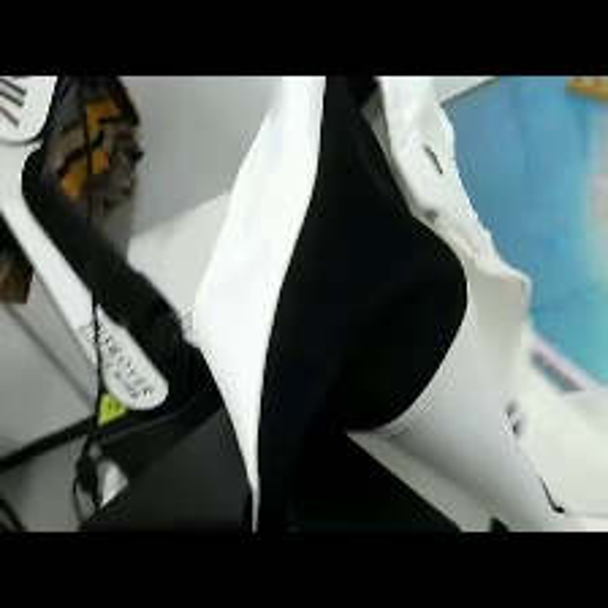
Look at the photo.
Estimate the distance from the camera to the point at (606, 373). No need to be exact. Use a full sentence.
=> The camera's distance to the point at (606, 373) comes out to 54 cm.
